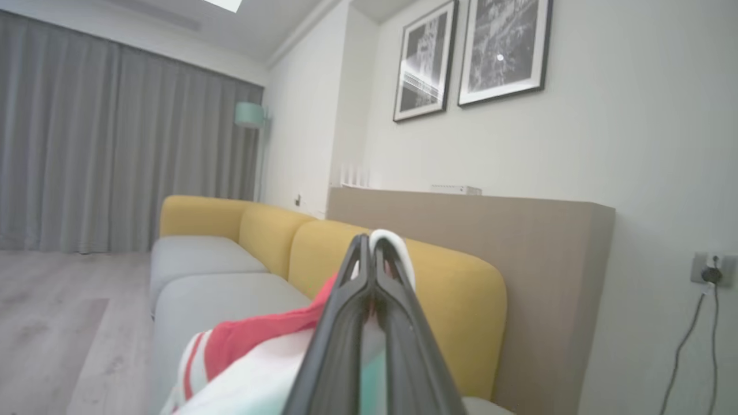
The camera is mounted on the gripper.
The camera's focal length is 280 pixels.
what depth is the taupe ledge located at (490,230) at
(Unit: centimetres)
Close to 100.4 centimetres.

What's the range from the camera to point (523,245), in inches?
About 35.9 inches.

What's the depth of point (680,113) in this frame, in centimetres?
It's about 80.6 centimetres away.

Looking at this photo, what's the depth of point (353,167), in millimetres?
It's roughly 2059 millimetres from the lens.

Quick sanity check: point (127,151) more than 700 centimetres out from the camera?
No

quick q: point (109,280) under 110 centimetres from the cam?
No

